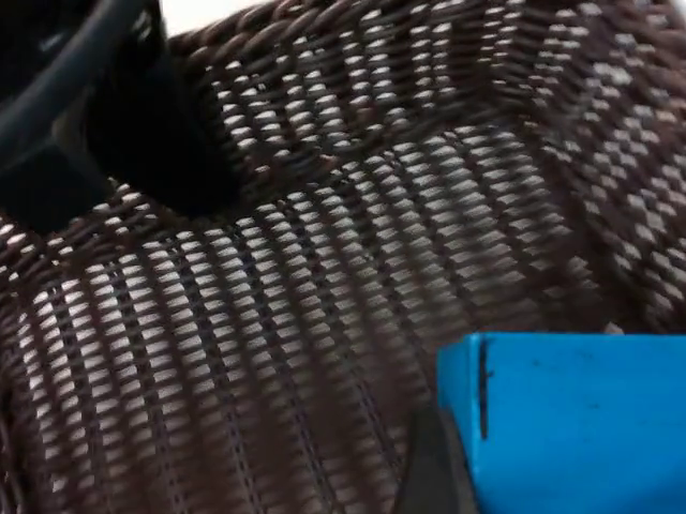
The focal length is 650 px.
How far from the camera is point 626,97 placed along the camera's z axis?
0.729 ft

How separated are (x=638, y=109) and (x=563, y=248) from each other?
57 mm

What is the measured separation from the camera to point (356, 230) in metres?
0.261

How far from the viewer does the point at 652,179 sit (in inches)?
8.71

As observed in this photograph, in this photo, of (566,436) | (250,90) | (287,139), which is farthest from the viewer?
(287,139)

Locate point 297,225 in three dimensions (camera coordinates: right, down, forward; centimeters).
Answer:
(-1.8, -2.0, 26.4)

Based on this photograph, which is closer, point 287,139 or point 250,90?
point 250,90

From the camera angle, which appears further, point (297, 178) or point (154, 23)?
point (297, 178)

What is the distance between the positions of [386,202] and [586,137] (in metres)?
0.078

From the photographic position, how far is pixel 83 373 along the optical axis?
0.819 ft

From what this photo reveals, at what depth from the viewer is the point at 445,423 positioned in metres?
0.104

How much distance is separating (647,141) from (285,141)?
5.05 inches

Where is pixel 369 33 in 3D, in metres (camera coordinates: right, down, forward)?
(0.010, -0.085, 0.231)

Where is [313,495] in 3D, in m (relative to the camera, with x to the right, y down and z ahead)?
(-0.010, 0.076, 0.227)

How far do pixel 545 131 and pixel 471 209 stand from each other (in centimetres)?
4.3

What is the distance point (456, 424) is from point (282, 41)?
0.162m

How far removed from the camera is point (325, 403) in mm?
238

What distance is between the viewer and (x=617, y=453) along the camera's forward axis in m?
0.093

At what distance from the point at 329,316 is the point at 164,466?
0.080 metres

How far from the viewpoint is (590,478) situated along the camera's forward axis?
0.303 feet

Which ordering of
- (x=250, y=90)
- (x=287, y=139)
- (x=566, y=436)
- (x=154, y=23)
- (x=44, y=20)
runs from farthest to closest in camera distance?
(x=287, y=139) → (x=250, y=90) → (x=154, y=23) → (x=44, y=20) → (x=566, y=436)

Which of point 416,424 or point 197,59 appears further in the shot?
point 197,59

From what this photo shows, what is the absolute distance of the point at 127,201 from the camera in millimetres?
251
